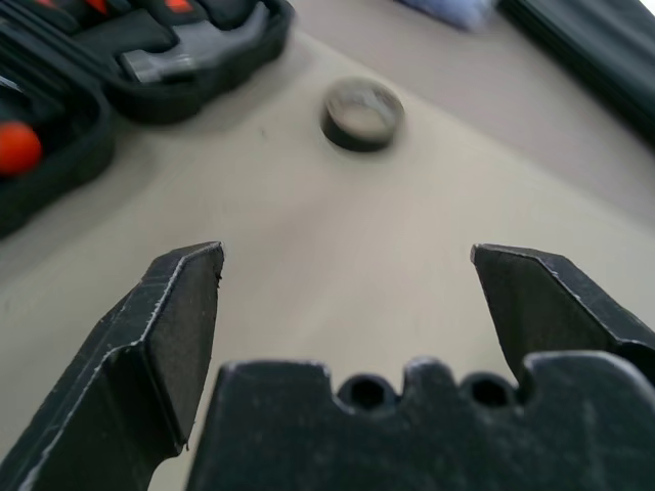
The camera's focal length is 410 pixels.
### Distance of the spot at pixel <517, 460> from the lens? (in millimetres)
The camera is 40 mm from the spot at pixel <517, 460>.

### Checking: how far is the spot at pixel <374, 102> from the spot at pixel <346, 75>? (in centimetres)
The distance is about 4.9 cm.

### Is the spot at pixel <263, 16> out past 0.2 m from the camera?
Yes.

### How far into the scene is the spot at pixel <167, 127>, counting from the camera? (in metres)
It's roughly 0.229 m from the lens.

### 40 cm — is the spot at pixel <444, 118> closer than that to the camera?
Yes.

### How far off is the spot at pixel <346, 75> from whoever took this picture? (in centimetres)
Its depth is about 29.6 cm.

